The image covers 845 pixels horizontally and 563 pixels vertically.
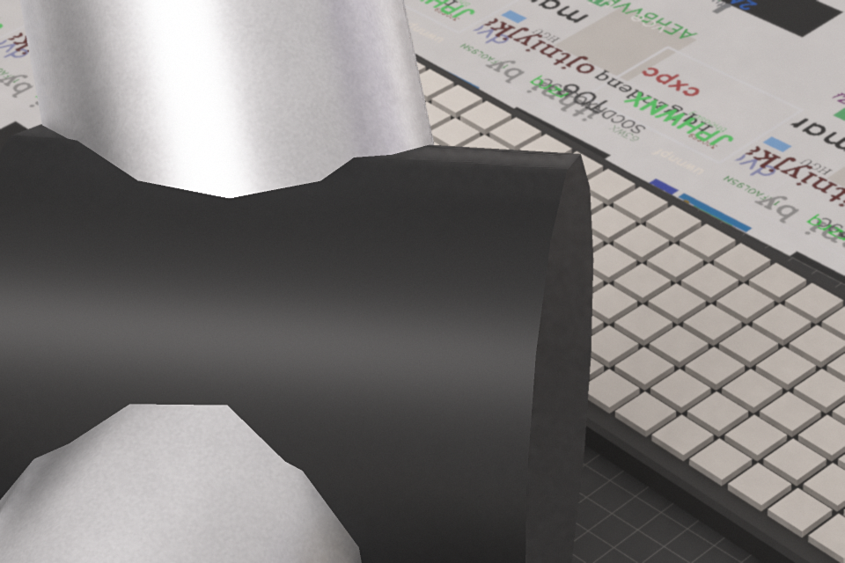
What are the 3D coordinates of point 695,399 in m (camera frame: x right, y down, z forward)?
(0.103, 0.045, 0.913)

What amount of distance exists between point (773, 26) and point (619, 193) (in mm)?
1674

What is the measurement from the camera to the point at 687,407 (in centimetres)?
91.1

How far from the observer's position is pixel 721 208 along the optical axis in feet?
7.827

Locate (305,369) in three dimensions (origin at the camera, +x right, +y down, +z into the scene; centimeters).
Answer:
(-2.0, 1.5, 41.1)

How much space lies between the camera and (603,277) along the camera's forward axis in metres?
0.977

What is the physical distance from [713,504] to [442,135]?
10.10 inches

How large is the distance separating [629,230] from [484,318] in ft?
1.969

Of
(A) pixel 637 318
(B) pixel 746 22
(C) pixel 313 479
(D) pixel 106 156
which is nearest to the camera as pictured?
(C) pixel 313 479

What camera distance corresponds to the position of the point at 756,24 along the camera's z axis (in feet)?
8.711

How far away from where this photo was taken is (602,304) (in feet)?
3.150

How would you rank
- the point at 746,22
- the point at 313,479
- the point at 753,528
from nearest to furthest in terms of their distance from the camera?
the point at 313,479 < the point at 753,528 < the point at 746,22

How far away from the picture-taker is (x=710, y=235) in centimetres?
99.3

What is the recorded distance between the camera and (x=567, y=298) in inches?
17.55

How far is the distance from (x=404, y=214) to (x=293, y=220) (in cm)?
1.9

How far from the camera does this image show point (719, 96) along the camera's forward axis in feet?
8.348

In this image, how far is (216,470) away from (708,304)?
575 millimetres

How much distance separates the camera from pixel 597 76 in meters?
2.587

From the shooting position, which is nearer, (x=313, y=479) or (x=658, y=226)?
(x=313, y=479)

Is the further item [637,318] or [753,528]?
[637,318]

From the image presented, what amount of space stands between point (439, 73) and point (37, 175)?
67.8 centimetres

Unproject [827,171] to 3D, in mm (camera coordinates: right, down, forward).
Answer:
(405, -110, 2426)

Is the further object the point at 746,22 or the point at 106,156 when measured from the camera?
the point at 746,22
